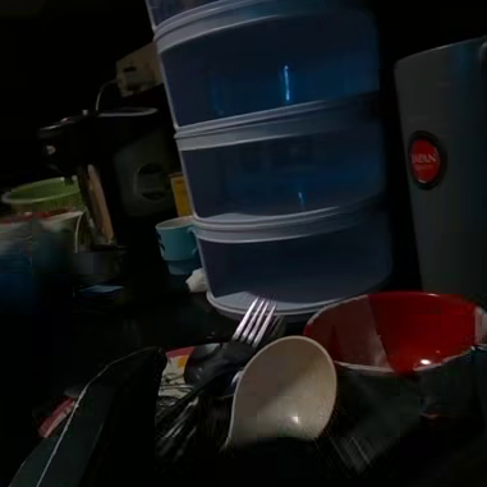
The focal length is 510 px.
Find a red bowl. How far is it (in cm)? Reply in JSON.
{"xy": [403, 332], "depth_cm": 40.8}
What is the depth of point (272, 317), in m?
0.453
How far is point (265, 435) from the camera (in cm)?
31.8
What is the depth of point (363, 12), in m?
0.514
